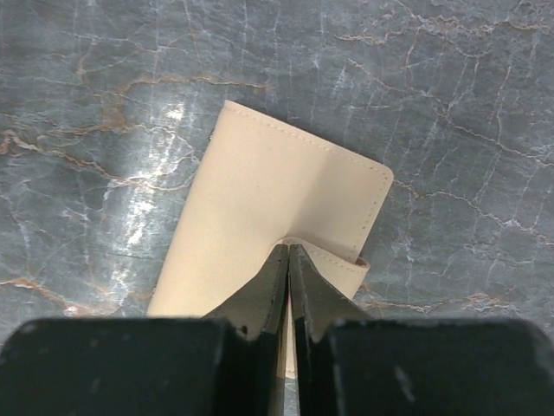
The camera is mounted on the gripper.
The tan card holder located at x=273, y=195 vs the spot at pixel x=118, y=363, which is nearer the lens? The spot at pixel x=118, y=363 is nearer.
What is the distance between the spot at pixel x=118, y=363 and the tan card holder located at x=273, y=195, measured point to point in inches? roughly 5.3 in
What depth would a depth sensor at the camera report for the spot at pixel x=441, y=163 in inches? The camera is 6.6 in from the spot at pixel x=441, y=163.
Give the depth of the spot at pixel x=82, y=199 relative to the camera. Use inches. Its depth is about 6.7 in.
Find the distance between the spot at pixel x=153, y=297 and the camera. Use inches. Close to 7.0 in.
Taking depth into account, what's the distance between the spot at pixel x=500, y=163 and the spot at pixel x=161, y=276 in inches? Around 6.5 in, point to point.
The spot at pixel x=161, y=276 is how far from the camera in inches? The spot at pixel x=161, y=276 sits about 6.9 in away.
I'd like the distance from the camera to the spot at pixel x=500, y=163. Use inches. About 6.6 in from the camera.
